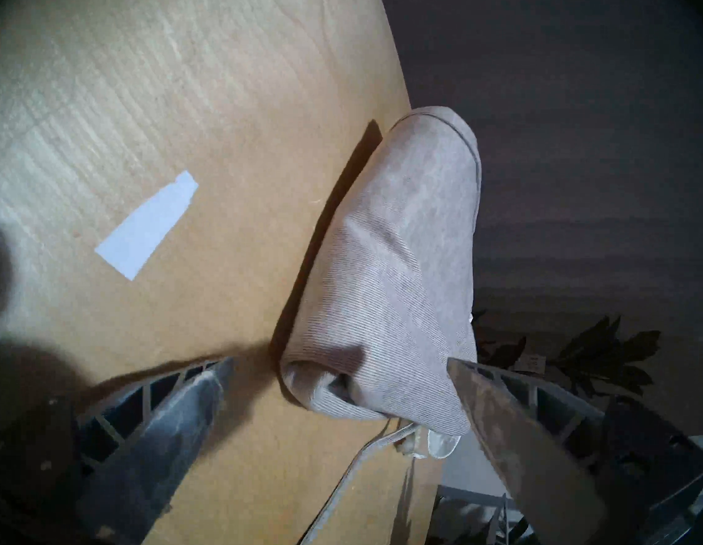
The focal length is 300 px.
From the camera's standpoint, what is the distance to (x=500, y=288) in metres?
1.330

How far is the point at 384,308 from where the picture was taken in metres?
0.163

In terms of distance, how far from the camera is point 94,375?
77 millimetres

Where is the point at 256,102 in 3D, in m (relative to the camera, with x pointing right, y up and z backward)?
(-0.045, 0.081, -0.138)

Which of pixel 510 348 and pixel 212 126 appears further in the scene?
pixel 510 348

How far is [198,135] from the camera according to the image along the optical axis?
0.111 m

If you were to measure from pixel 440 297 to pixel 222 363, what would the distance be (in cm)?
16.5

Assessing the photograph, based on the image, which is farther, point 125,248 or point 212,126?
point 212,126

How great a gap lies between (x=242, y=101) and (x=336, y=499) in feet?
0.865

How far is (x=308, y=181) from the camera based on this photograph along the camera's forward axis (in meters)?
0.179

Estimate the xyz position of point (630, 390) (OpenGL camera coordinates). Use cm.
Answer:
(115.0, -47.9, -102.2)

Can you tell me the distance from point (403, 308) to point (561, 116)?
91.2cm

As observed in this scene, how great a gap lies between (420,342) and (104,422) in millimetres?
161

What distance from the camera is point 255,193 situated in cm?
13.9

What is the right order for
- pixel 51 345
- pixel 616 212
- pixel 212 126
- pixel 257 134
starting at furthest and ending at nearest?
pixel 616 212
pixel 257 134
pixel 212 126
pixel 51 345

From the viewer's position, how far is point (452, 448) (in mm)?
320

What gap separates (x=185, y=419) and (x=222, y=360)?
3.4 cm

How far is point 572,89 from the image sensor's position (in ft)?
2.241

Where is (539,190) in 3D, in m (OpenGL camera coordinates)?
(0.613, 0.269, -0.933)

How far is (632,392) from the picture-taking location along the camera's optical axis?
3.351 feet

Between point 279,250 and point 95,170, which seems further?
point 279,250

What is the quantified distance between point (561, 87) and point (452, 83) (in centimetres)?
29.2

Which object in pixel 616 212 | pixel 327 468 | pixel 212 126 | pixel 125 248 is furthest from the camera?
pixel 616 212
